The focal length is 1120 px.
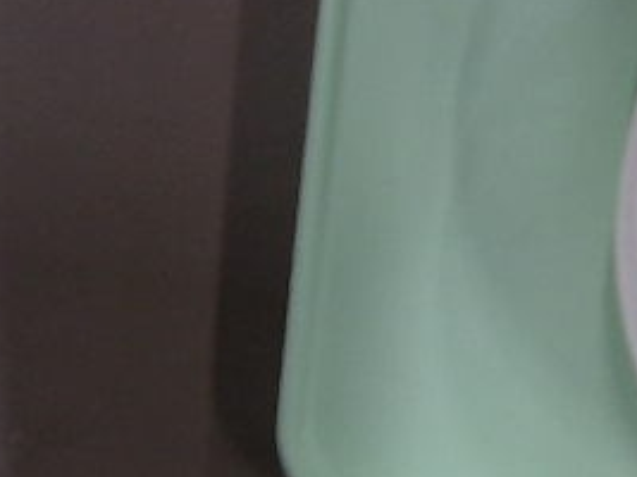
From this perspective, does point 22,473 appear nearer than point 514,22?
No

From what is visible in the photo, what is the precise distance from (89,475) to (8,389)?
0.103ft

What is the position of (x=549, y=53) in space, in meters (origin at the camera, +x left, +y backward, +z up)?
(-0.059, -0.284, 0.047)

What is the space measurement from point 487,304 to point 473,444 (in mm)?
41

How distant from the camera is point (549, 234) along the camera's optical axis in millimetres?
294

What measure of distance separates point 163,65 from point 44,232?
0.051m

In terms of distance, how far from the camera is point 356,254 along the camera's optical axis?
29.3 centimetres

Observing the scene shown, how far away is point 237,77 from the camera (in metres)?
0.284

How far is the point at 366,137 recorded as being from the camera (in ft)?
0.942

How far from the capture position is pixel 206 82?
283 millimetres

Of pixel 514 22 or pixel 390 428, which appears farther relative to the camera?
pixel 390 428

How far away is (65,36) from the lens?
0.917ft

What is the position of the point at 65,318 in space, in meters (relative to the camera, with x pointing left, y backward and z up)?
(0.064, -0.294, -0.021)

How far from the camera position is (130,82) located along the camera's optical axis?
282 millimetres

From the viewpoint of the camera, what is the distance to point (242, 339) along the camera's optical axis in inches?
11.74

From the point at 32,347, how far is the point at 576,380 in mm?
145

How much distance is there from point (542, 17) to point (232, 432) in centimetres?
13.6

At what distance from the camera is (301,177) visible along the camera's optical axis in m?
0.289

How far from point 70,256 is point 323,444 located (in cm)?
8.3

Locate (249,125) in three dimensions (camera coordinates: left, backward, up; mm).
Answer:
(17, -286, 28)
